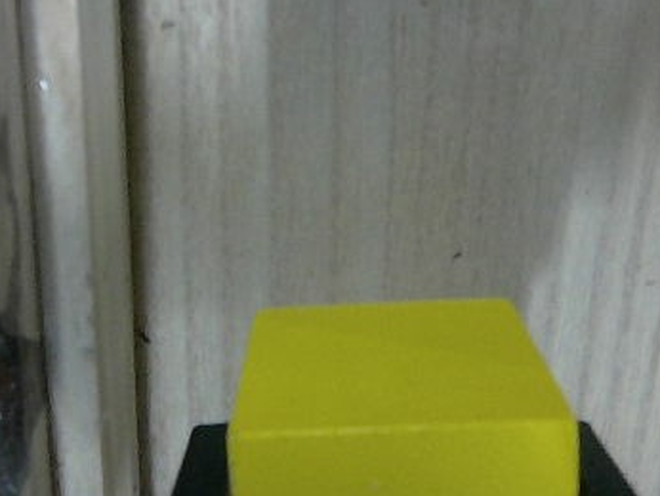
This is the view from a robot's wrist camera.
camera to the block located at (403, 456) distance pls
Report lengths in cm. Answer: about 12.5 centimetres
